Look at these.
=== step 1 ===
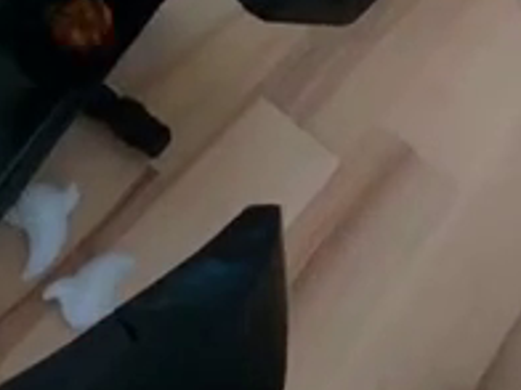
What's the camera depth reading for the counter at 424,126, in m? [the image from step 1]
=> 0.357 m
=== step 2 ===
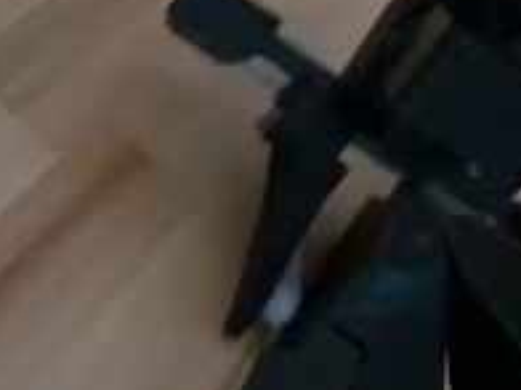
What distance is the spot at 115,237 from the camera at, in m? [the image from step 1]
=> 0.317 m
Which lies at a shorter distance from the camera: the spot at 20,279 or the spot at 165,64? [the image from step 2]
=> the spot at 20,279
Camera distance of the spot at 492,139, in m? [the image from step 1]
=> 0.363 m
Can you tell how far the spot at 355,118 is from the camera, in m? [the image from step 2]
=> 0.294 m
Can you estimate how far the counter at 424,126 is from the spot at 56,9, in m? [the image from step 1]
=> 0.152 m
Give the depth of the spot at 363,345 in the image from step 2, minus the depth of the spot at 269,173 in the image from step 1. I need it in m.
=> -0.266 m
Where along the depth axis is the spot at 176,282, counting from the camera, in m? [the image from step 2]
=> 0.314 m
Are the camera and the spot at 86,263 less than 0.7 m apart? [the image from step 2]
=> yes
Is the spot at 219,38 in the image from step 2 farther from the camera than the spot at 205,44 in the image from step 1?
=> no
